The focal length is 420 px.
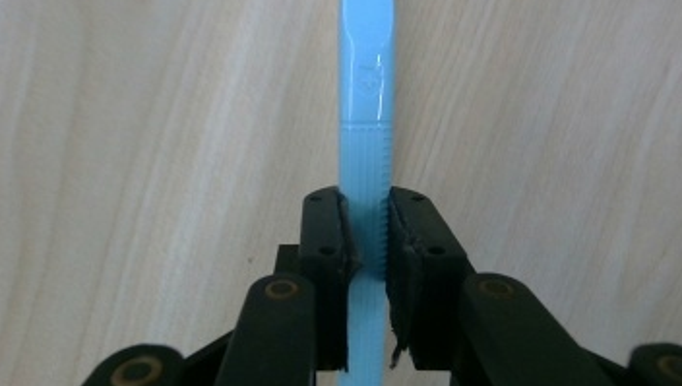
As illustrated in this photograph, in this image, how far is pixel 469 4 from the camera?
0.134 m

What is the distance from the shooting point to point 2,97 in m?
0.139

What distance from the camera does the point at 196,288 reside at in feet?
0.476

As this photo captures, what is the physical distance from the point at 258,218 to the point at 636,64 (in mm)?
132

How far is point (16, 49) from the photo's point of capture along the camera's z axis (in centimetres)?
13.7

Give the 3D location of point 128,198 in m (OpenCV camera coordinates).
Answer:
(-0.073, 0.002, 0.142)

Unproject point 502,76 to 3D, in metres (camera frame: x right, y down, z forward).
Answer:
(0.052, -0.038, 0.137)

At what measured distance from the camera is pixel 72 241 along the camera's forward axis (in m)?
0.144

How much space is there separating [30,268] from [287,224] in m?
0.094

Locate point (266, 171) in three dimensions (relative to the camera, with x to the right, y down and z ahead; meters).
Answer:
(-0.025, -0.007, 0.141)

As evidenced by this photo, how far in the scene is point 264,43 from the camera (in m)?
0.136

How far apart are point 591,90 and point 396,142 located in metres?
0.065

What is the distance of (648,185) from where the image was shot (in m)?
0.140

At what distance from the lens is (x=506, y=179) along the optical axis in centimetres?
14.0

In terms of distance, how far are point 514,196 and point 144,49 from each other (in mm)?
132

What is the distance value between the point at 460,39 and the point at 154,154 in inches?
4.25

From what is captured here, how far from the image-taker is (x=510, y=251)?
5.60 inches
